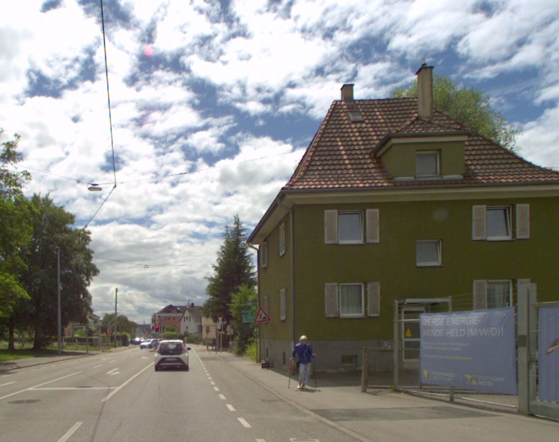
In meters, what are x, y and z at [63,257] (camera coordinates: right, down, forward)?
(-21.32, 2.93, 45.80)

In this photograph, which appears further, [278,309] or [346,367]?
[278,309]

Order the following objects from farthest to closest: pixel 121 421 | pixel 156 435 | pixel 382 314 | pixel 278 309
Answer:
pixel 278 309 → pixel 382 314 → pixel 121 421 → pixel 156 435

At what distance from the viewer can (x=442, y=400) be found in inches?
458

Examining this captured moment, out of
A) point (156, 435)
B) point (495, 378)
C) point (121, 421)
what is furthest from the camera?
point (495, 378)

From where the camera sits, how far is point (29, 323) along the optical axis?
42.2 meters

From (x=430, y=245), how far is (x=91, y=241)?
41.9m

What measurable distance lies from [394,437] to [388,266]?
1292 centimetres

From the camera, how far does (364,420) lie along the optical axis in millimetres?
9069

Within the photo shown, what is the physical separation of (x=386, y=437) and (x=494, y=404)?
15.1 feet

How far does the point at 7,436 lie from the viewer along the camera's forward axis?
6415 millimetres

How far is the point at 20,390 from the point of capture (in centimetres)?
1311

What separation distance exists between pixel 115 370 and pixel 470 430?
17263mm

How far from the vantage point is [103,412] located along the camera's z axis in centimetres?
903

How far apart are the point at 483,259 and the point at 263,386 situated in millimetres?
10210

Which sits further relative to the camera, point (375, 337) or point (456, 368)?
point (375, 337)

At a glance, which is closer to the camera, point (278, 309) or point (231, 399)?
point (231, 399)

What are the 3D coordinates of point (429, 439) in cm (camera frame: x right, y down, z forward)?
(215, 313, 742)

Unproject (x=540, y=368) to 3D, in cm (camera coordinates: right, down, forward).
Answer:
(453, 269, 992)

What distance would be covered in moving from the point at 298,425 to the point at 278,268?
14.6 metres

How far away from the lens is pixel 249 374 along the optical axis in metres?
19.8

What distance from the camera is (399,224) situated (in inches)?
808

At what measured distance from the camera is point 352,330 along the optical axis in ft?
63.7
